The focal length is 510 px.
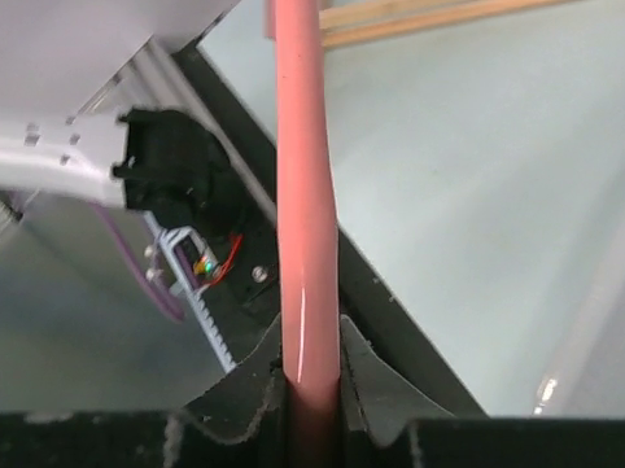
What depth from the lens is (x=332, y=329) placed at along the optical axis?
100 mm

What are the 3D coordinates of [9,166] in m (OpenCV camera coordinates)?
(-0.227, -0.050, 0.384)

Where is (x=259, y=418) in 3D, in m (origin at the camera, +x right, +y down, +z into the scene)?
(-0.008, 0.027, 0.074)

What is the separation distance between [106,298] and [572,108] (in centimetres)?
50.9

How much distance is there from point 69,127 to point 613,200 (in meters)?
0.42

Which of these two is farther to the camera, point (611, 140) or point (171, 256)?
point (171, 256)

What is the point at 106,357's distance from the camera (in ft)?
1.80

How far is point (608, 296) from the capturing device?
27.0 centimetres

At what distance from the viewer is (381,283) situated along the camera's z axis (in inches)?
17.40

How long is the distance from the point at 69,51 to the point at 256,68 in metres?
0.25

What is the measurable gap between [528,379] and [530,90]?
243 millimetres

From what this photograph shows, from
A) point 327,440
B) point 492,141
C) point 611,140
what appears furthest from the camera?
point 492,141

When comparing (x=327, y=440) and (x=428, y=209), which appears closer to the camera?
(x=327, y=440)

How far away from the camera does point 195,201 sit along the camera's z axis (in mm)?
432

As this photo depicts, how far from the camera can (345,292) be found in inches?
17.93

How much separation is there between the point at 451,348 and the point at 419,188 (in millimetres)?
143

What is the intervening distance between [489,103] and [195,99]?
13.58 inches

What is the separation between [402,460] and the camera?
4.1cm

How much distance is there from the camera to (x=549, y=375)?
0.882ft

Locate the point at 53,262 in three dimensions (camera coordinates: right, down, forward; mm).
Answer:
(-328, 37, 644)

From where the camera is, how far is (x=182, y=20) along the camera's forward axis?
2.280ft

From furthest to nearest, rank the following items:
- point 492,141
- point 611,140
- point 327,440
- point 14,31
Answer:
point 14,31 > point 492,141 > point 611,140 > point 327,440

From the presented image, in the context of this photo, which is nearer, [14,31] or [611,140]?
[611,140]
